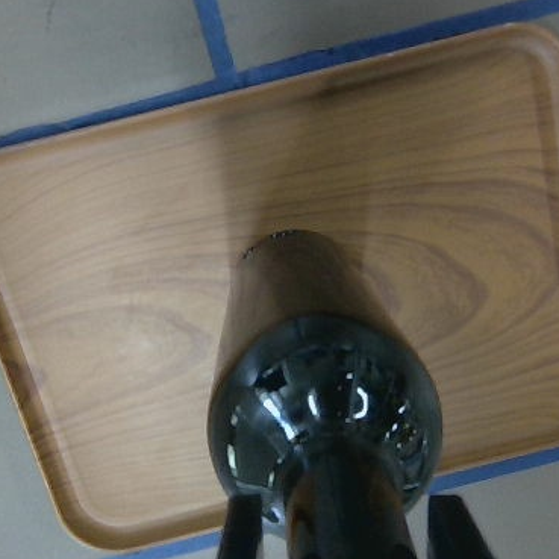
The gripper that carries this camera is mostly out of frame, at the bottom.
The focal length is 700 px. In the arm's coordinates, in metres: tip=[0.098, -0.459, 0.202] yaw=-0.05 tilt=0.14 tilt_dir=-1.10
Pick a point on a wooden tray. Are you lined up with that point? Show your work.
Wooden tray: pixel (438, 155)
Where the gripper would land: (286, 303)
Offset right in the image ≈ 0.077 m
Offset up in the image ≈ 0.074 m
Image right, in the arm's axes = (cos(yaw), sin(yaw)) = (cos(-0.05), sin(-0.05)) = (0.999, -0.050)
Image up, in the arm's axes = (-sin(yaw), cos(yaw)) = (0.050, 0.999)
Move = offset right × image right + offset up × image up = 0.077 × (0.999, -0.050) + 0.074 × (0.050, 0.999) = (0.081, 0.070) m
Goal = tip + move = (0.098, -0.459) + (0.081, 0.070) = (0.179, -0.389) m
Distance to move = √(0.081² + 0.070²) = 0.107 m
Lined up (within 0.02 m)? 0.107 ≥ 0.02, so no
